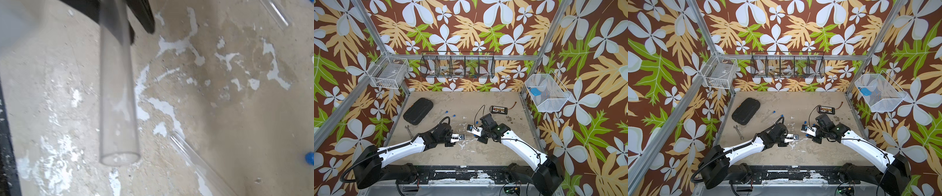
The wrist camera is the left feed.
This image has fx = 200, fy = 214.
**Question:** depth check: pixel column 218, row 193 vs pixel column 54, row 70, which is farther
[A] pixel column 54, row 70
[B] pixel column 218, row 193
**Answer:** A

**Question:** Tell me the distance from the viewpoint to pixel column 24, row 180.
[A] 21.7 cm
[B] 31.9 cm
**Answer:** A

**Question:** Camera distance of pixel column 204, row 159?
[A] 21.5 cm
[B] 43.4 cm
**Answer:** A

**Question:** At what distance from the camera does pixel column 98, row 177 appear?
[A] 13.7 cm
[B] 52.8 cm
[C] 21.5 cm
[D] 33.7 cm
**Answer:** C

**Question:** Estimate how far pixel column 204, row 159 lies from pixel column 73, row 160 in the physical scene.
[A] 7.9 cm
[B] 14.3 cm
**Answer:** B

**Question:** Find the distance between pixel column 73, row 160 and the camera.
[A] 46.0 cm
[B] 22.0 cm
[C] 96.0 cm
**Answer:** B

